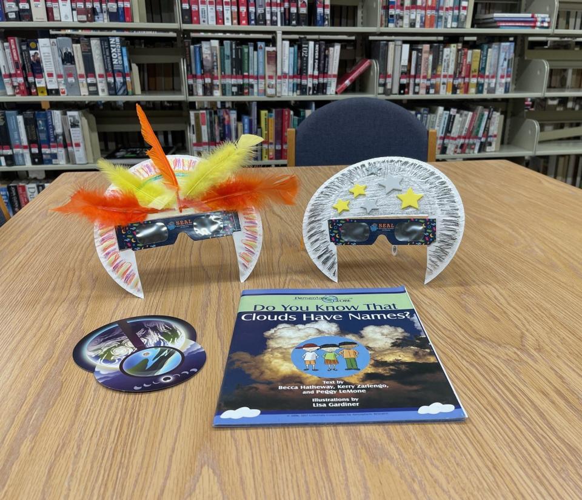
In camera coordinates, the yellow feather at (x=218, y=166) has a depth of 92 cm.
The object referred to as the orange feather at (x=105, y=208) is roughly 14 cm long.
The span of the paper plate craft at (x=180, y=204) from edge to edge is 32 cm.
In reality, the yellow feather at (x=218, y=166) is 4 cm wide.
